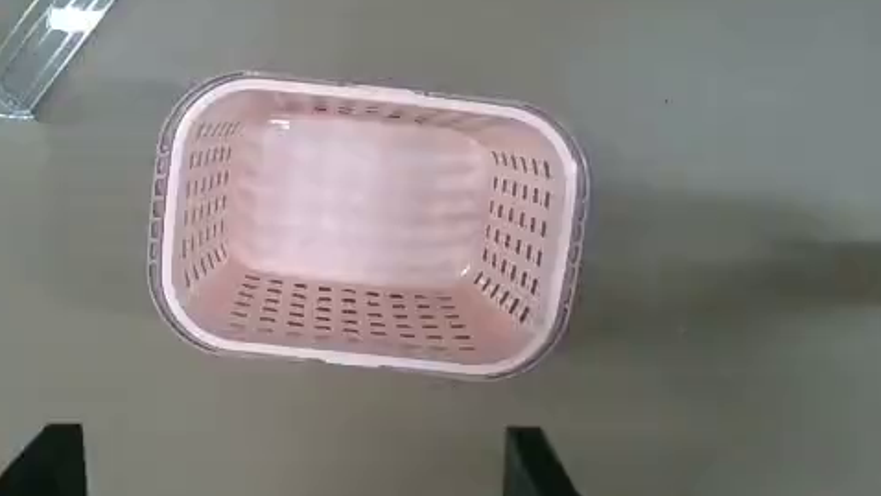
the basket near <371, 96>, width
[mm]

199 mm

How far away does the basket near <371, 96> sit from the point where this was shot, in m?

0.492 m

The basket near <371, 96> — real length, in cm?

30.0 cm

